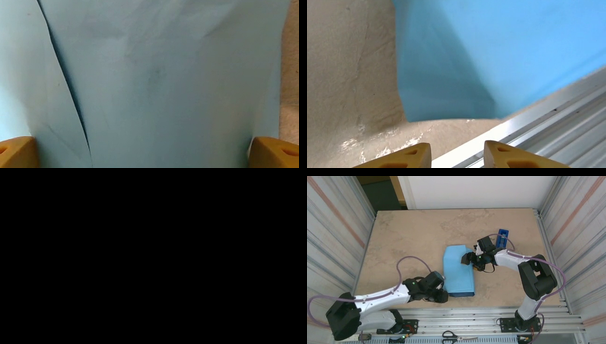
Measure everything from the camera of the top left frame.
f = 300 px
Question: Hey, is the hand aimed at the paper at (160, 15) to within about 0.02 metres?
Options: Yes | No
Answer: No

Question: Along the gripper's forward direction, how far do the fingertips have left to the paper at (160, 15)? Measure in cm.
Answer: 0.6 centimetres

